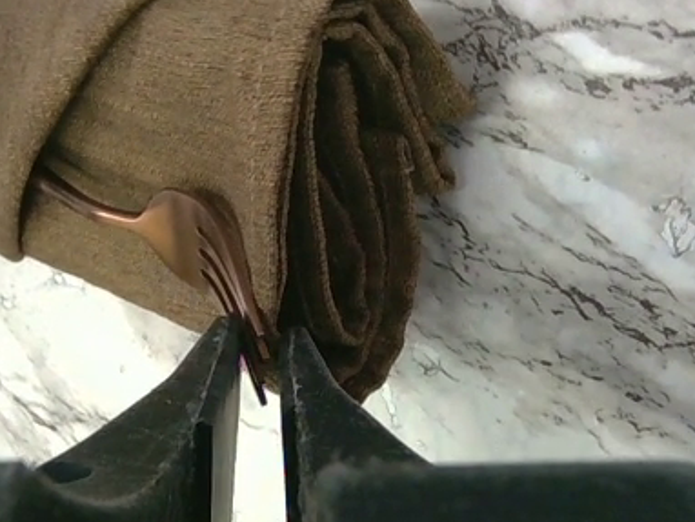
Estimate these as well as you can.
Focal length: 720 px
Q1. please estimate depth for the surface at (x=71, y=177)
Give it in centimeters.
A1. Estimated at 18.9 centimeters.

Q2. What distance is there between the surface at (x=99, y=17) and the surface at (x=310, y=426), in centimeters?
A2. The distance is about 11.9 centimeters.

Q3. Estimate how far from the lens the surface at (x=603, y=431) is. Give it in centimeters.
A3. 16.6 centimeters.

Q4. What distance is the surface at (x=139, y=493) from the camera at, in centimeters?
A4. The camera is 6.4 centimeters from the surface at (x=139, y=493).

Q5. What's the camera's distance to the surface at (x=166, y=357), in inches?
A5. Somewhere near 9.6 inches.

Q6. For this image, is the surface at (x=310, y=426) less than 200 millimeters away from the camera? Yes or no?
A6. Yes.

